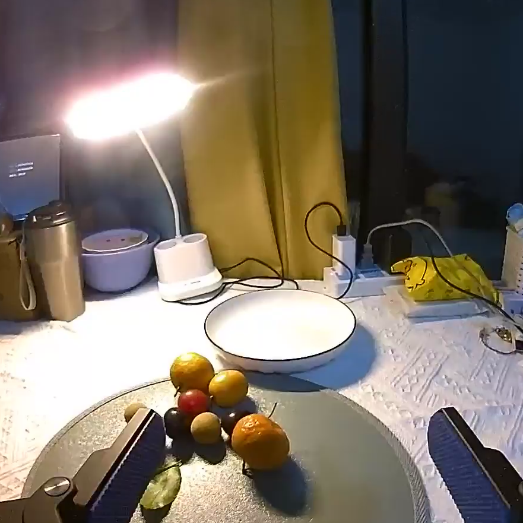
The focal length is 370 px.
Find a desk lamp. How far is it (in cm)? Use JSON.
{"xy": [144, 101], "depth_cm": 36.7}
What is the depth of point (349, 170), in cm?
58.8
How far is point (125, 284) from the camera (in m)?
0.55
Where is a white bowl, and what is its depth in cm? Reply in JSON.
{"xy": [272, 332], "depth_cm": 44.9}
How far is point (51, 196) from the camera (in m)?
0.53
